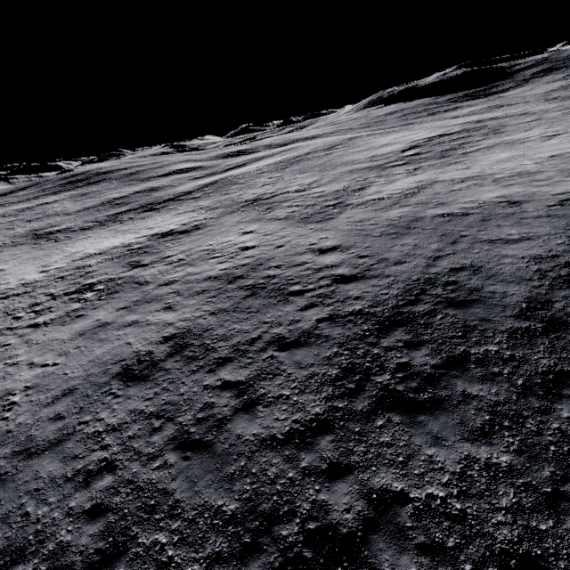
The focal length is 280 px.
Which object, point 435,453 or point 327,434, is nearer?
point 435,453

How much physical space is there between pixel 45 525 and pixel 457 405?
10.2m

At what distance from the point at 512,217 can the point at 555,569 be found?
12.3 m

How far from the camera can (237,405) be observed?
8.34 metres

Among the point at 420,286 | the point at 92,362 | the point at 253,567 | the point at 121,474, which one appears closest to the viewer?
the point at 253,567

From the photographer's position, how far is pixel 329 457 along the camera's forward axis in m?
6.65

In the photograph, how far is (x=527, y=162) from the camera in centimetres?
1767

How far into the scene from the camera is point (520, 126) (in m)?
28.0

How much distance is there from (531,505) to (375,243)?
10670 mm

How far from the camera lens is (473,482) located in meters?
5.68

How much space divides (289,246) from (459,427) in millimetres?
11978

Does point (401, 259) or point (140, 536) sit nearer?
point (140, 536)

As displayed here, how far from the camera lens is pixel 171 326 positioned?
12492 mm

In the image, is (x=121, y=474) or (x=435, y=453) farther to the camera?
(x=121, y=474)

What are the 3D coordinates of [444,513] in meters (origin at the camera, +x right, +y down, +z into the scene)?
(3.04, 4.34, 5.41)

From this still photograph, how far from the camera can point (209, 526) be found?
6.11m

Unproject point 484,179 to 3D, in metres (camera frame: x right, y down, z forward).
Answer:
(11.87, -6.30, 17.00)

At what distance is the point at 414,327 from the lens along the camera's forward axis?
9.09 meters

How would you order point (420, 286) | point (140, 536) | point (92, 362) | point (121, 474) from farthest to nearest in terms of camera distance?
point (92, 362) → point (420, 286) → point (121, 474) → point (140, 536)

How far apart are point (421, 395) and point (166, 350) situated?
8.99 meters

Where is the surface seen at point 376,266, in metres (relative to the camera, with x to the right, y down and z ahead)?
(3.95, -0.79, 12.33)

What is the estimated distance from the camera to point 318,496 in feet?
20.0

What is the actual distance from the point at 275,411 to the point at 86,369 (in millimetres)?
8274
